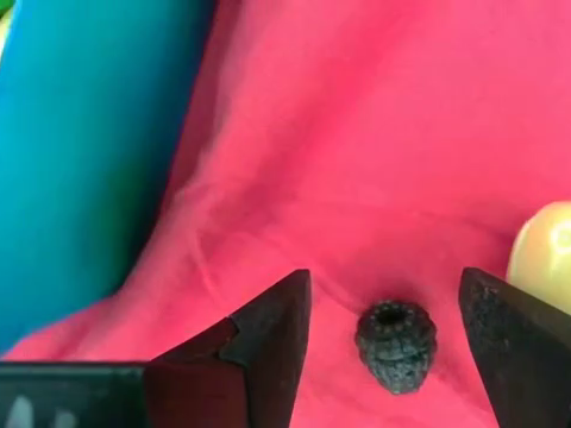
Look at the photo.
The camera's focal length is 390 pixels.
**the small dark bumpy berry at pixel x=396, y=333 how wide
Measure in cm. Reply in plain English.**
A grasp on the small dark bumpy berry at pixel x=396, y=333 requires a jaw opening of about 2.3 centimeters.

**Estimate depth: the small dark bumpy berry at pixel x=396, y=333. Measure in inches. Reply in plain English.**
Measured from the camera, the small dark bumpy berry at pixel x=396, y=333 is 4.4 inches away.

